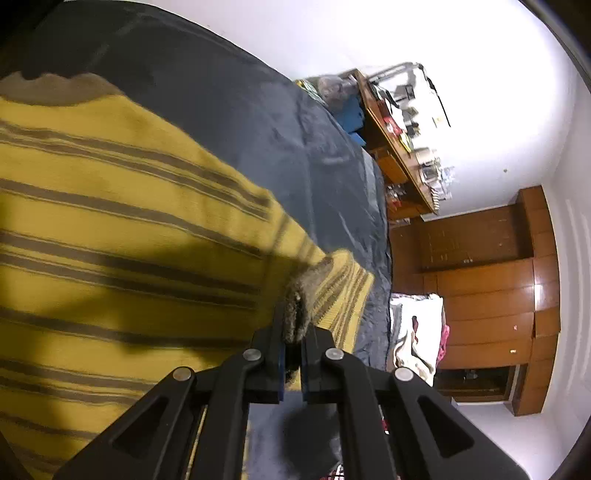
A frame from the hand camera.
Query: Is distance camera to the surface at (427, 259) smaller than 200 cm?
Result: no
Query: At what distance from the camera does the surface at (262, 141) appear in centimetres? Just the number.
Result: 25.2
Query: For the log: distance between the surface at (358, 97) and the surface at (262, 141) in centimetres? Just the number.
Result: 119.7
Query: Which one is closer up, the surface at (255, 292) or the surface at (358, 97)?
Result: surface at (255, 292)
Query: How far from the surface at (255, 292) is the surface at (434, 408) in centimetres? Just the number.
Result: 18.0
Query: Estimate the true distance between the surface at (154, 80) and the surface at (160, 322). [centimetres] Just the number.
Result: 23.6
